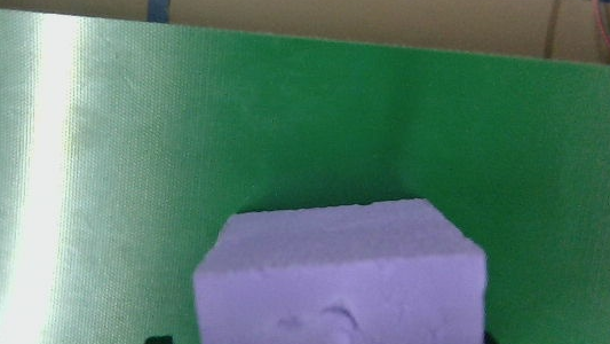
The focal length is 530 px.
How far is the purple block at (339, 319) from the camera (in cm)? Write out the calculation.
Real size ≈ 6.6 cm
Endpoints: (198, 323), (484, 316)
Size in pixels = √((484 - 198)² + (323 - 316)²) = 286 px
Distance = focal length × real size / size in pixels = 530 × 6.6 / 286 = 12.2 cm
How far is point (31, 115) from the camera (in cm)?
17.3
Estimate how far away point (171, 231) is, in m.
0.173
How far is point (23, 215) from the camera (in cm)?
17.7
